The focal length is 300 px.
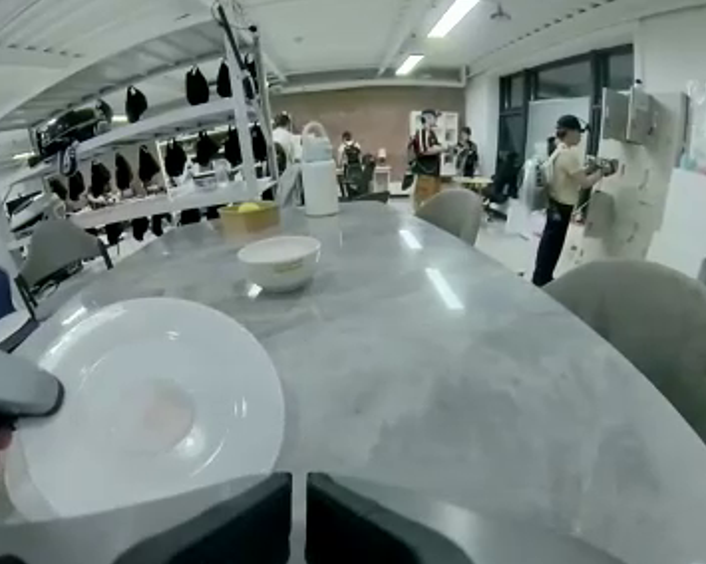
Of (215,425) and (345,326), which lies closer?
(215,425)

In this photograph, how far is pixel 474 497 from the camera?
13.0 centimetres

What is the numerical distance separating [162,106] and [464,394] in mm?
5758

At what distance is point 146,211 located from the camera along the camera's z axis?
1.46 m

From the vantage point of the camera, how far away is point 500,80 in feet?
15.41

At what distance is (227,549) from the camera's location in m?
0.05

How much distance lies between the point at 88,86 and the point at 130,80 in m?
0.28

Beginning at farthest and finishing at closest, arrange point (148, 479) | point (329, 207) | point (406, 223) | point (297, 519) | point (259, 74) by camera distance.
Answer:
point (259, 74), point (329, 207), point (406, 223), point (297, 519), point (148, 479)

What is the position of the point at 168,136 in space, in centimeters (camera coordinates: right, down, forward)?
(-118.6, -102.4, 170.1)

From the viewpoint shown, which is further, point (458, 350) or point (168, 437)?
point (458, 350)

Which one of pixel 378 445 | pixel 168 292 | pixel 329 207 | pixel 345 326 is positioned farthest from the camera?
pixel 329 207

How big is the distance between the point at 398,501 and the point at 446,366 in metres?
0.12

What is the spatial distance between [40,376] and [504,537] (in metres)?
0.25

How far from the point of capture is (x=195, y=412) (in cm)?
13.0

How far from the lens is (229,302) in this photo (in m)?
0.34

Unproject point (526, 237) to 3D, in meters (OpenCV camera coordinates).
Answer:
(2.414, -0.662, 4.034)

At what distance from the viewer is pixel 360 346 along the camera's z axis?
255mm

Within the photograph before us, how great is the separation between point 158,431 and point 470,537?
0.17 metres

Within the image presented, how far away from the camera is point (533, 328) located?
275 millimetres

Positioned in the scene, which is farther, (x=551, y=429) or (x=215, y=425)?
(x=551, y=429)

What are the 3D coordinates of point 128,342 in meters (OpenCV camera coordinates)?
(-0.125, 0.031, 0.135)

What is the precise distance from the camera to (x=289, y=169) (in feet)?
4.58

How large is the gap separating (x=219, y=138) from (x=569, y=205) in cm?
273.5
